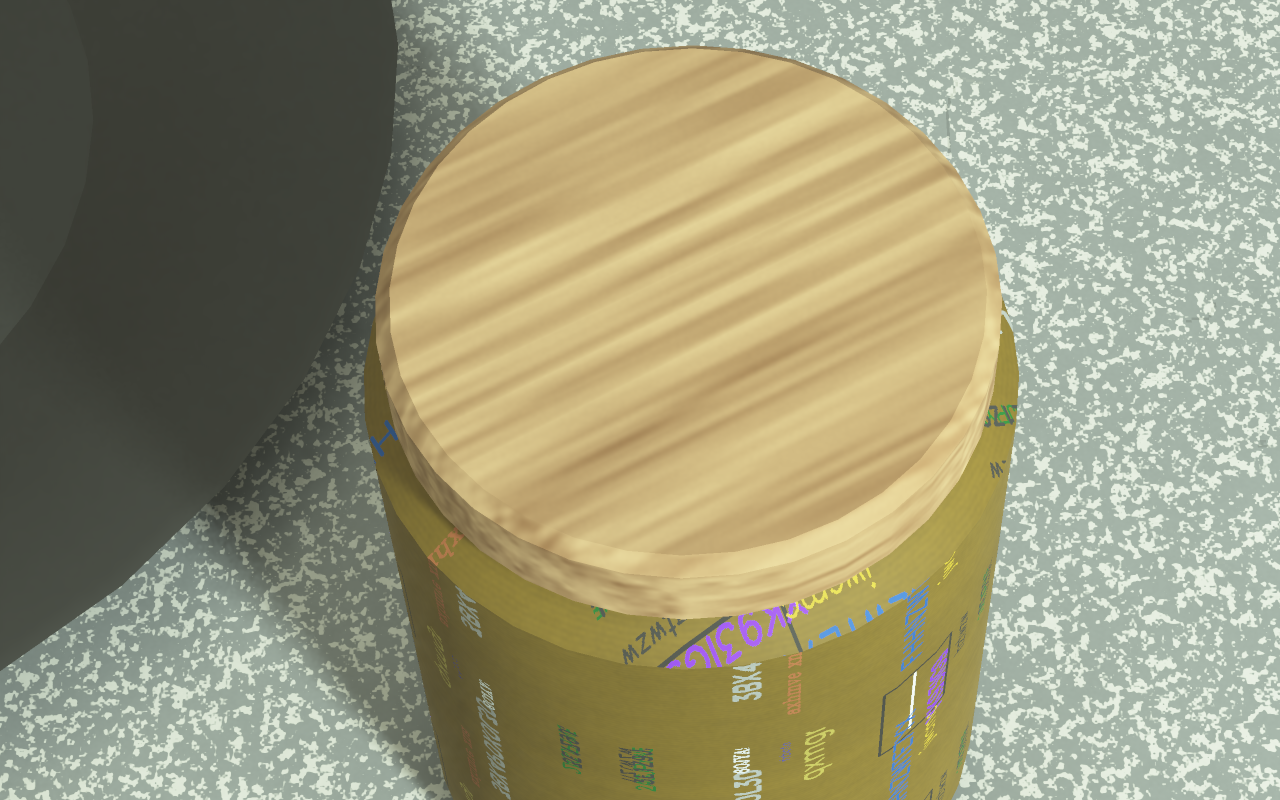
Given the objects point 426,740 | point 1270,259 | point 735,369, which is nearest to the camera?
point 735,369

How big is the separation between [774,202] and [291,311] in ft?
0.472

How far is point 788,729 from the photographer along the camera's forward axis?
0.400 metres

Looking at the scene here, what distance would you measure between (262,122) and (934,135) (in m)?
0.118

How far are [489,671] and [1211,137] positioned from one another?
0.667 ft

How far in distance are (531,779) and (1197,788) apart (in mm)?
117

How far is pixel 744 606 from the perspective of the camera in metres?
0.374

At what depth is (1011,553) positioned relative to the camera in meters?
0.506

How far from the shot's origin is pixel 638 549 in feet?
1.202

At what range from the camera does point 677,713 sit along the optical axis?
39.2cm

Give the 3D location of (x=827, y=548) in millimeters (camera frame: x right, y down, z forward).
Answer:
(22, 18, 368)

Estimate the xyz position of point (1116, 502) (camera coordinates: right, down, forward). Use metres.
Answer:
(0.078, 0.017, 0.510)

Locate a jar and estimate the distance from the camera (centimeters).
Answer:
[694,437], 37.4 centimeters

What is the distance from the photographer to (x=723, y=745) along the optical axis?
15.78 inches

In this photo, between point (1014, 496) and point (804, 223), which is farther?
point (1014, 496)

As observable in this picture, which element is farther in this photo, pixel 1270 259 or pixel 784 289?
pixel 1270 259

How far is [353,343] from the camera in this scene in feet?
1.739

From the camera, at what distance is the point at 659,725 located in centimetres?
39.6
